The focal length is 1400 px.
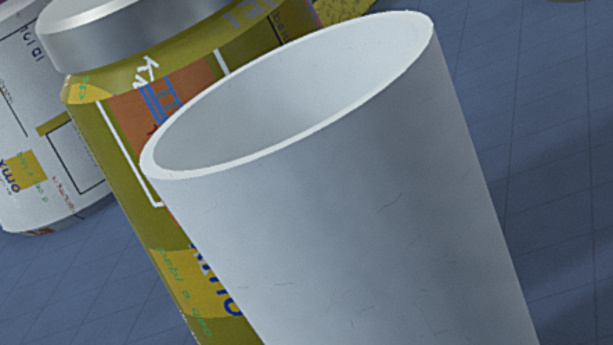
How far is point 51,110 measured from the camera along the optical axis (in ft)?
1.802

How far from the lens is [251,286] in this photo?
0.271 m

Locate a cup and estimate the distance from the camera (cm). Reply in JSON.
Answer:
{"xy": [363, 240], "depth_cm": 26.0}

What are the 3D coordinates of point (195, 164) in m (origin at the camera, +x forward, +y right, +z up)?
(0.298, -0.024, 0.002)

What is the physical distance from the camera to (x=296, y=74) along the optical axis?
309 mm

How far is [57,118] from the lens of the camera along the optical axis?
1.807ft

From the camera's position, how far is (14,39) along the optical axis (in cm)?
53.9

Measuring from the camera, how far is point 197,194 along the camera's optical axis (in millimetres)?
261

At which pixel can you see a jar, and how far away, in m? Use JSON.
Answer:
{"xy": [2, 85], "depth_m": 0.542}

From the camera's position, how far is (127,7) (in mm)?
317

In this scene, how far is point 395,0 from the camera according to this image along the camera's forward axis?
648 mm
